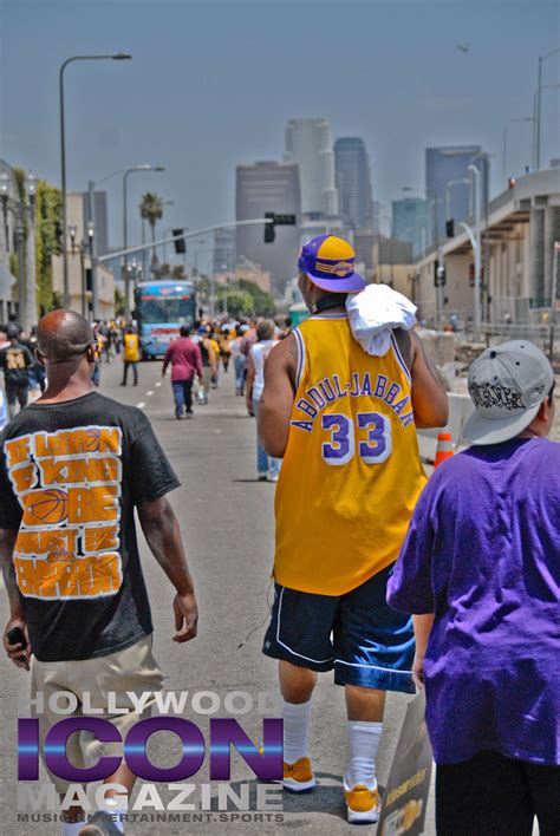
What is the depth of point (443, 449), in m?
11.734
